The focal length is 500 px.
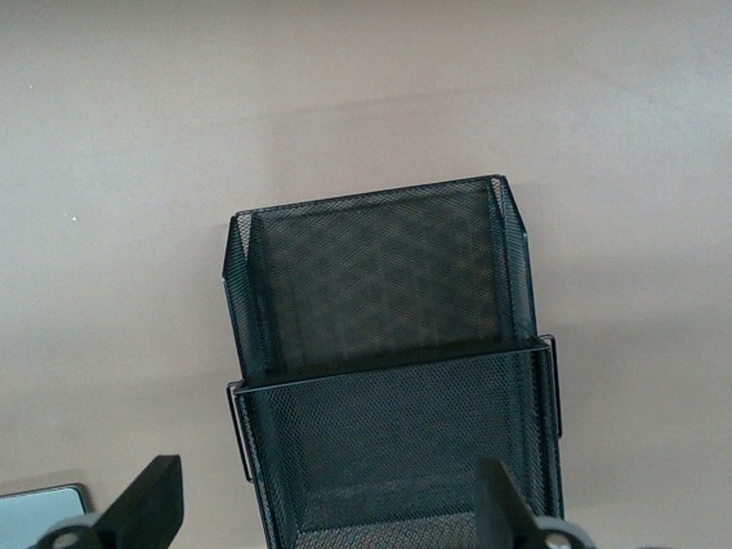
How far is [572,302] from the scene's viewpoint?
0.525 metres

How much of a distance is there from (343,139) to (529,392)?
298 mm

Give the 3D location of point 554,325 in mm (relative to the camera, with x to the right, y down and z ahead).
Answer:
(201, 55, 529)

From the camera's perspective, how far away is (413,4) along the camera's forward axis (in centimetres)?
48.5

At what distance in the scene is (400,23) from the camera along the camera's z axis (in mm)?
488

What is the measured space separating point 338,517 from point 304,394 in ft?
0.440

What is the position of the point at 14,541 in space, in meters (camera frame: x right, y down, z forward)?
(-0.408, 0.311, 0.565)

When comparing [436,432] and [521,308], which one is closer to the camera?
[521,308]

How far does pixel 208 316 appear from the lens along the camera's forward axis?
0.531 metres

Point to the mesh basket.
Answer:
(389, 366)

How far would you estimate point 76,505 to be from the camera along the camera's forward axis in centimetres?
55.6

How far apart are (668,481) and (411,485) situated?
0.959 ft

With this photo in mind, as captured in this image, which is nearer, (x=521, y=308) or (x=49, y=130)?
(x=521, y=308)

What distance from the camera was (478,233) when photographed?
0.512m

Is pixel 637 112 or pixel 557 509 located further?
pixel 637 112

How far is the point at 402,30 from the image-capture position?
19.24 inches

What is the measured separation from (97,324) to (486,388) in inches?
16.57

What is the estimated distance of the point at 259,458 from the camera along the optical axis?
0.414 metres
